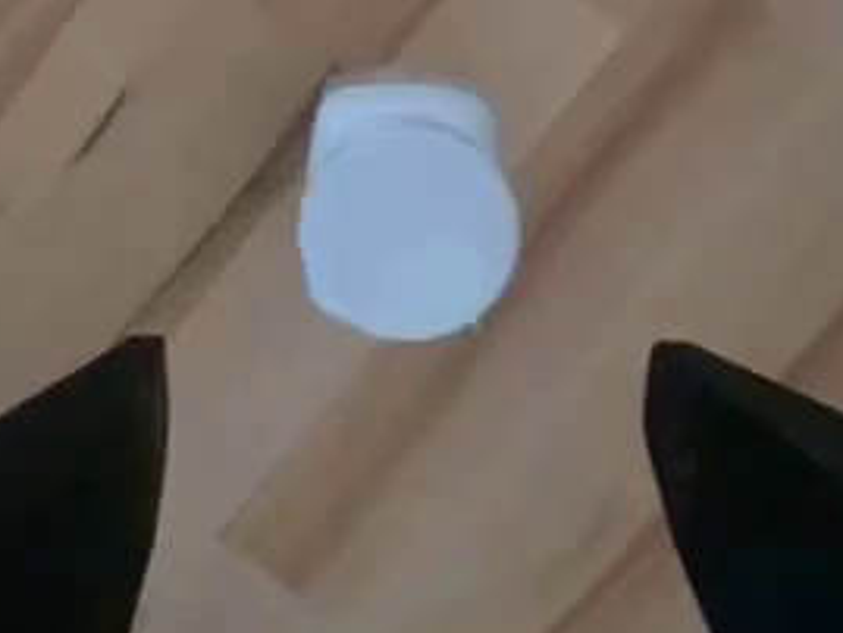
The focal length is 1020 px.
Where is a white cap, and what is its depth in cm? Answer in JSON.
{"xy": [405, 214], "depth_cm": 18.2}
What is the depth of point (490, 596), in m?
0.29
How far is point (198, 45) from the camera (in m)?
0.26
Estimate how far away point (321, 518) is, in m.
0.29
